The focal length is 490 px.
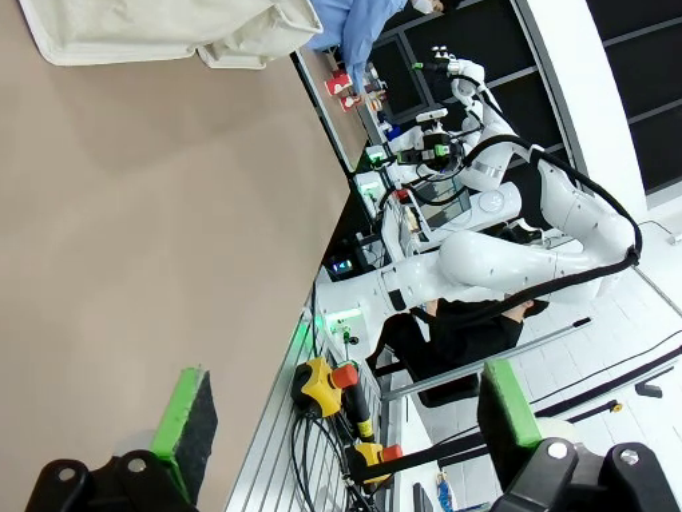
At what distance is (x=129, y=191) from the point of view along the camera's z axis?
1.089 ft

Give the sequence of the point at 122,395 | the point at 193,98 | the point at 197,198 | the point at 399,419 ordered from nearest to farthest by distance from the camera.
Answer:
the point at 122,395
the point at 197,198
the point at 193,98
the point at 399,419

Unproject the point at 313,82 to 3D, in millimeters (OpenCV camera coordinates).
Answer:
(-115, -730, 1948)

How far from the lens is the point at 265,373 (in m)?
0.430

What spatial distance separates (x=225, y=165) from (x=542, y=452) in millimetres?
476

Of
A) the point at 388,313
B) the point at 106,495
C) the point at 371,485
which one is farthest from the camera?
the point at 388,313

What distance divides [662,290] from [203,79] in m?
3.526

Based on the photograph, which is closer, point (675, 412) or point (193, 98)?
point (193, 98)

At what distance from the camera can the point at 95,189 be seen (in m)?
0.295

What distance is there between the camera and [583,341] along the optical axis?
3.103 metres

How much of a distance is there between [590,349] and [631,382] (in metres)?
2.669

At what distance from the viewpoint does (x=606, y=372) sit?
265.9 centimetres

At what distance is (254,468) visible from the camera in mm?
598

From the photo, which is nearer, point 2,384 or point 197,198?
point 2,384

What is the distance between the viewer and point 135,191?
0.341 meters

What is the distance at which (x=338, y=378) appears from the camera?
2.623 feet

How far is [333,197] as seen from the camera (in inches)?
37.48

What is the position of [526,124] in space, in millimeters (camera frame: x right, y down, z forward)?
(1679, -1178, 4063)

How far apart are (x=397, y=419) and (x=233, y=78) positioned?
0.934 meters

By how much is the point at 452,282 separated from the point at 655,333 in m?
2.617

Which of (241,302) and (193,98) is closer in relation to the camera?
(241,302)

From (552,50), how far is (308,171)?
3.627 meters

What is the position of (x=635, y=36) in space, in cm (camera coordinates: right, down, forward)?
(261.5, -191.9, 342.1)
